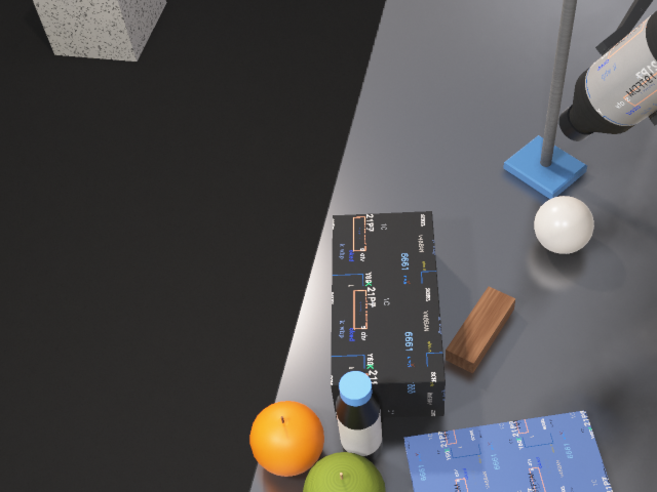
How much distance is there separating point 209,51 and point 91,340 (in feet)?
3.231

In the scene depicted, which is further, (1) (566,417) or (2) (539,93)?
(2) (539,93)

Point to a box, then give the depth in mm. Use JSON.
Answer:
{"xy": [388, 311], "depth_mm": 956}

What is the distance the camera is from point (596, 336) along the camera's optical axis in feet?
3.279

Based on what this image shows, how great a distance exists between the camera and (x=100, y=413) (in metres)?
1.924

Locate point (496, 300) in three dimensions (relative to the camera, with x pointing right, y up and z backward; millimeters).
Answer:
(185, -61, -1014)

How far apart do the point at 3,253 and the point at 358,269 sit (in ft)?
4.836

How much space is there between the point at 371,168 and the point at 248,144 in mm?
1241

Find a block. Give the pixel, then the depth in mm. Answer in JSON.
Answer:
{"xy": [479, 329], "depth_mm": 992}

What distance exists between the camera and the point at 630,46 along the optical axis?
67.1cm

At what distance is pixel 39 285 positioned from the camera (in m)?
2.149

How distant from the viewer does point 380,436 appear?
91.3 cm

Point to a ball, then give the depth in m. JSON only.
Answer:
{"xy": [564, 224], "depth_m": 1.024}

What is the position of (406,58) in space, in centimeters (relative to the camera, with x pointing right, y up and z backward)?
(11.0, 26.7, -130.8)

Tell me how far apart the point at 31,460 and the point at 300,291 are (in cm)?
66.9

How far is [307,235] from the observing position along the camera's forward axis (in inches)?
85.73

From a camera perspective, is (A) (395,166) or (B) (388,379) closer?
(B) (388,379)

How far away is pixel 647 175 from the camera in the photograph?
1.136 m

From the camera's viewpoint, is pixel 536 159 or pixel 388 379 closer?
pixel 388 379

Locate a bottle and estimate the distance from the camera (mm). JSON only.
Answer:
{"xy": [358, 416], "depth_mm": 860}

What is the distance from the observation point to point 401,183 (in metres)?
1.161
